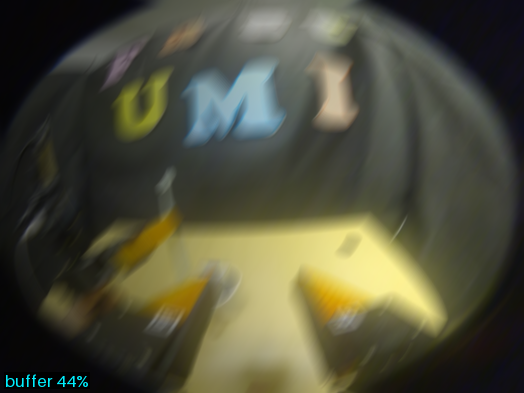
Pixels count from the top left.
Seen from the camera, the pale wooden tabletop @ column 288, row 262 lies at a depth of 44 cm.
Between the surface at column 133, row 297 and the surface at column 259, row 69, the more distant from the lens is the surface at column 259, row 69.
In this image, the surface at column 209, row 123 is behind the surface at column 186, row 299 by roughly 49 cm.
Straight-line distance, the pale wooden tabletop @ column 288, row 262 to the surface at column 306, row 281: 34 cm.
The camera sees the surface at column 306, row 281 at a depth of 12 cm.
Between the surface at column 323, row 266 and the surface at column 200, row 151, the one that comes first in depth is the surface at column 323, row 266.
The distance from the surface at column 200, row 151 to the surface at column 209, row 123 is 13 cm.
